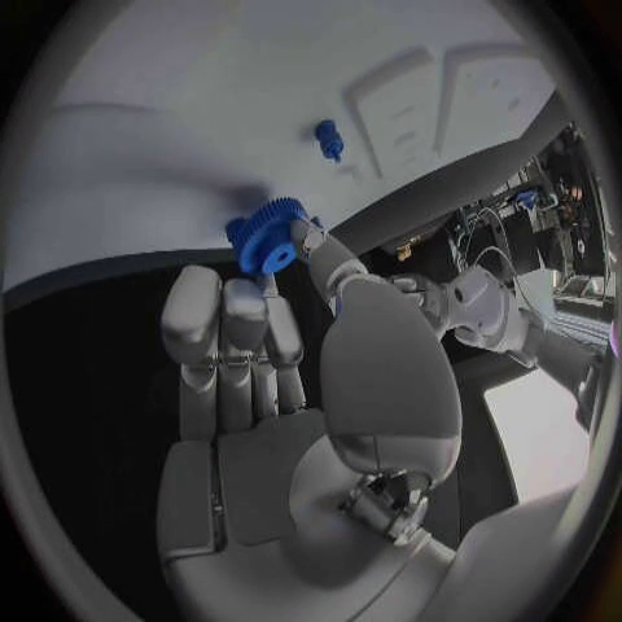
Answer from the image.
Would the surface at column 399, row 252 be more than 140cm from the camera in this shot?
Yes.
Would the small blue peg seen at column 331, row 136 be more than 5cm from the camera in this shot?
Yes.
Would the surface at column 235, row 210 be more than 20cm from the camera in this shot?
No.
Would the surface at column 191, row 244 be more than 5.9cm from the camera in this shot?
Yes.
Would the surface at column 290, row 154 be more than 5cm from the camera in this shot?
Yes.
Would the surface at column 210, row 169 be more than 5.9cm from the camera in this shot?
Yes.
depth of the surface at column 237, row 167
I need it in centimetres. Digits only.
8.9
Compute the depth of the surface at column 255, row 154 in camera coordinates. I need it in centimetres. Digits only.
8.7
